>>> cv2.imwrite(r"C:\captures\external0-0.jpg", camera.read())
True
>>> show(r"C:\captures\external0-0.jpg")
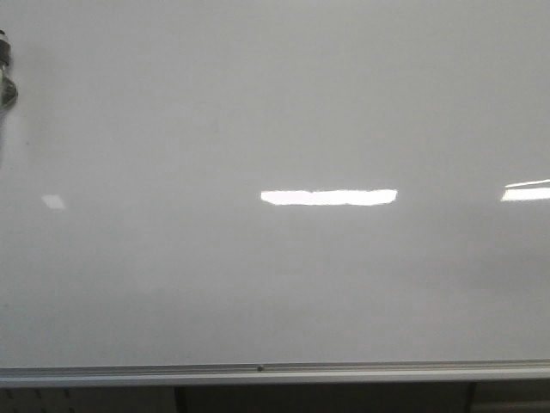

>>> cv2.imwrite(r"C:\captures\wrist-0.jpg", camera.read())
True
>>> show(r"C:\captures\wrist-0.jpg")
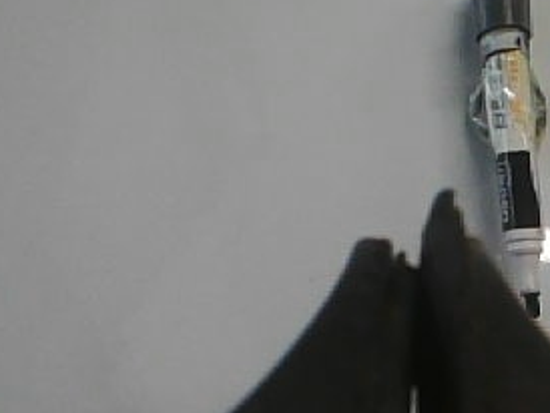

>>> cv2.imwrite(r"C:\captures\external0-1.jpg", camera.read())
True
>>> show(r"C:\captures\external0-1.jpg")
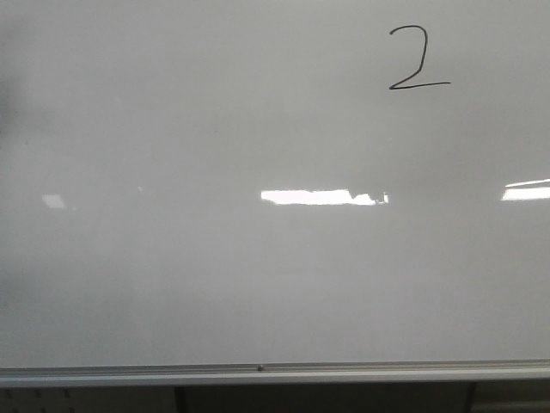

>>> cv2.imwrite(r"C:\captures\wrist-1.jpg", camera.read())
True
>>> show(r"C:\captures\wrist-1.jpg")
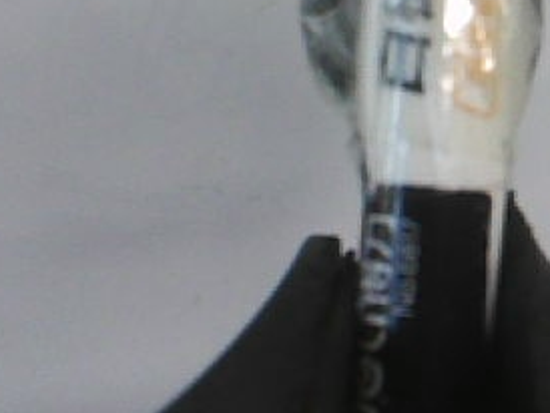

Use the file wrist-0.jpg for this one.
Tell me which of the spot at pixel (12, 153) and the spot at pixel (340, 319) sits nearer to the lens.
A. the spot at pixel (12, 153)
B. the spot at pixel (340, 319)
B
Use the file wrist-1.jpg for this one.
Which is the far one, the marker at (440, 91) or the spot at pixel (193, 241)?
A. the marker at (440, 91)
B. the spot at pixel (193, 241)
B
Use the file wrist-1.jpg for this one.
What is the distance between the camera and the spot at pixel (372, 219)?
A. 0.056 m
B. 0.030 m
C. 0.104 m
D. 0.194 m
C
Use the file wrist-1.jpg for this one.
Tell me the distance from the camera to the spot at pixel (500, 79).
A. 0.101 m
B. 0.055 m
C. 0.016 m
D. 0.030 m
A
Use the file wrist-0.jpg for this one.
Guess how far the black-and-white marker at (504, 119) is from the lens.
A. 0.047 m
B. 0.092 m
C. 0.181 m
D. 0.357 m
D
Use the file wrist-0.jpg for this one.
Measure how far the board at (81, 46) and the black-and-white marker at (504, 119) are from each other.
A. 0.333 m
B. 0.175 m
B
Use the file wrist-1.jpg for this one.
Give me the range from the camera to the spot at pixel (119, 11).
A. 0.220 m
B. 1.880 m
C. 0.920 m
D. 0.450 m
A
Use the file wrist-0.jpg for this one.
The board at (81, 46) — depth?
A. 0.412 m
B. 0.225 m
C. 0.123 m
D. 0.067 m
A
